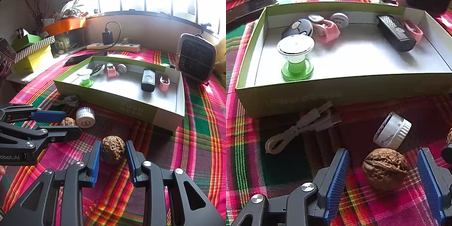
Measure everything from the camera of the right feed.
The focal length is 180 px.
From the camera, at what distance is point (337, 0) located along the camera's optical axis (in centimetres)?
29.0

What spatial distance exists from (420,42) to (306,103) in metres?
0.194

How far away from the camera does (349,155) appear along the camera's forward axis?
0.132 meters

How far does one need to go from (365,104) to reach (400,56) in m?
0.092

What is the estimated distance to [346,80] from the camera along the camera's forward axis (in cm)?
12.6

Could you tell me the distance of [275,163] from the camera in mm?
125

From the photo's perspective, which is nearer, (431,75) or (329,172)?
(329,172)

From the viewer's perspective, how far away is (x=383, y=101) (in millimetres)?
161

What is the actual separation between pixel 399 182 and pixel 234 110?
0.497ft

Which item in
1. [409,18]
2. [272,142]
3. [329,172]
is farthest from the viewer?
[409,18]

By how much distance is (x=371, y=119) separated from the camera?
15.1 cm

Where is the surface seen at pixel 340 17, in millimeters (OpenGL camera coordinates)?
(-3, 119, -202)

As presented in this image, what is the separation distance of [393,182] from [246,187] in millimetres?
106

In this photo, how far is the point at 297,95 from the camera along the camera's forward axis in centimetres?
13.0

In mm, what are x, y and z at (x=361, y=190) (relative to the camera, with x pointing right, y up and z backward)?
(14, -55, -118)

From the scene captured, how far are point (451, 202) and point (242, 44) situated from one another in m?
0.262

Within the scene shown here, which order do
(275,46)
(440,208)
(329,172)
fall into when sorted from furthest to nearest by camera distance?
1. (275,46)
2. (329,172)
3. (440,208)

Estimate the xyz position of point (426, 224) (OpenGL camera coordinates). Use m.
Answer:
(0.059, -0.084, -0.101)

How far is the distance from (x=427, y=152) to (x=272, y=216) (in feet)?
0.320

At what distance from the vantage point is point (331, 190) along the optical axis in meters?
0.082

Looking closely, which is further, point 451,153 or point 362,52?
point 362,52

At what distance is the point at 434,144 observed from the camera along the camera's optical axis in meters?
0.140

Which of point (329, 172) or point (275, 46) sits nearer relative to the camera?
point (329, 172)
